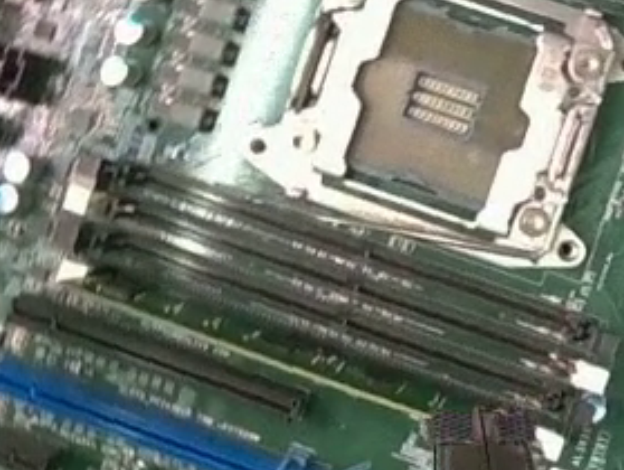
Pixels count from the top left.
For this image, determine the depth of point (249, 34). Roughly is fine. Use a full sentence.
From the lens, point (249, 34) is about 26 centimetres away.
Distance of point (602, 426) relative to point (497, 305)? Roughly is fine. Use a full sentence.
Taking depth into account, point (497, 305) and point (602, 426) are 5 centimetres apart.
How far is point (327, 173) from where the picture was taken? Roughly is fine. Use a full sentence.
From the lens, point (327, 173) is about 26 centimetres away.
